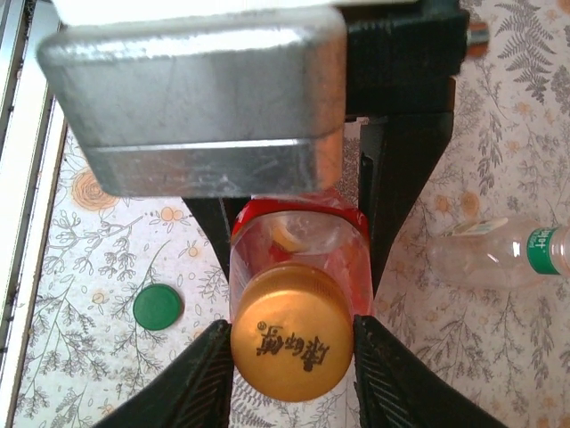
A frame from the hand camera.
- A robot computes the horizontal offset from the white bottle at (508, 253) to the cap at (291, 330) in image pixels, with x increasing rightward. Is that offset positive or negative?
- Negative.
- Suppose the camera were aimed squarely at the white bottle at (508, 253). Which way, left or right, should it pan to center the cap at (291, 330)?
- Left.
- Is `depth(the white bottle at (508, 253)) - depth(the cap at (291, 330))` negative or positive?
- Positive.
